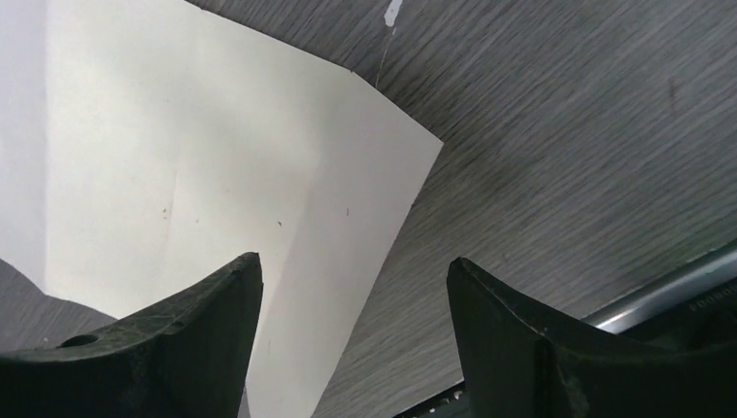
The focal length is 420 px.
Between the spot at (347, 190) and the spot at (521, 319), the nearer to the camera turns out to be the spot at (521, 319).
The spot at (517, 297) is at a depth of one hundred four millimetres.
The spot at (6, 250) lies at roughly two hundred fifty-two millimetres from the camera.
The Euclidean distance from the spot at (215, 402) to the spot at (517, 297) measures seventy-eight millimetres.
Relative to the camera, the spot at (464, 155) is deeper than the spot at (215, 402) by seventy-one millimetres.
